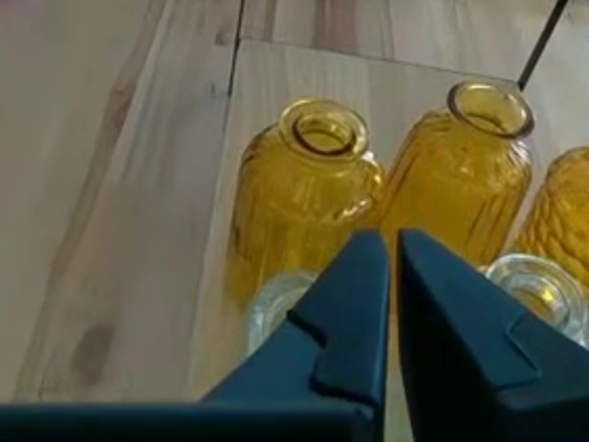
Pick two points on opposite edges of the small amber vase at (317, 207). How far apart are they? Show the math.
True size ≈ 5.8 cm
Endpoints: (235, 195), (376, 217)
Apparent size = √((376 - 235)² + (217 - 195)²) = 143 px
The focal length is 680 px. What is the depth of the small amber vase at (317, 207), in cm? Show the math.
Distance = focal length · true size / apparent size = 680 · 5.8 / 143 = 27.6 cm
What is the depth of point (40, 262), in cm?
35.9
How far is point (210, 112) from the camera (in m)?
0.468
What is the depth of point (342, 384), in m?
0.061
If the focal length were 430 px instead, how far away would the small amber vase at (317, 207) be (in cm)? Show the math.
Distance = focal length · true size / apparent size = 430 · 5.8 / 143 = 17.4 cm
